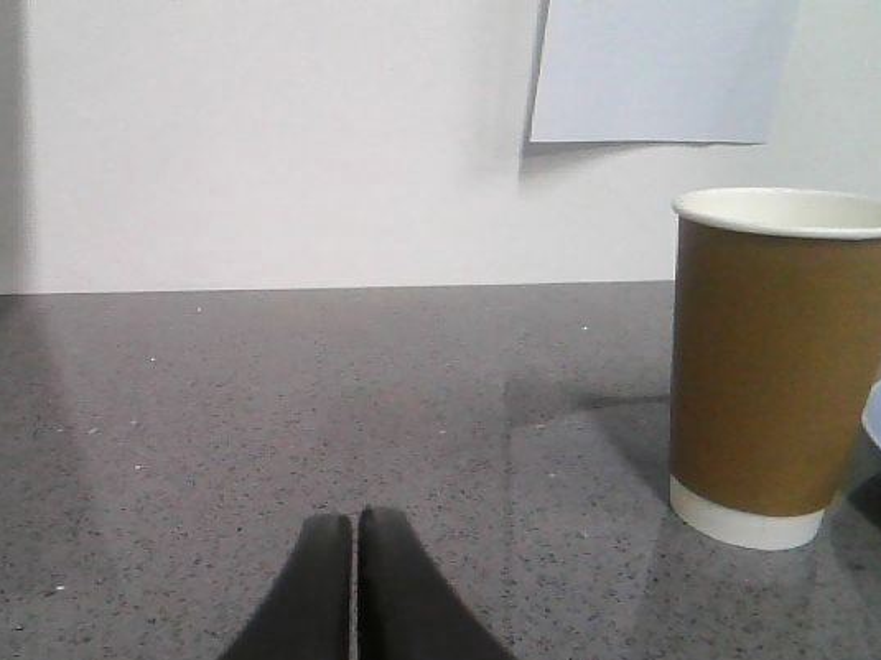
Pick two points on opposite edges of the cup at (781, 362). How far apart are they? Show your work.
Real size ~ 14.7 cm
Edges: (778, 550), (785, 188)
Apparent size = sqrt((785 - 778)**2 + (550 - 188)**2) = 362 px
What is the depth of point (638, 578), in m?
0.291
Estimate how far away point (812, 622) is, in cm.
27.0
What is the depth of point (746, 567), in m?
0.297
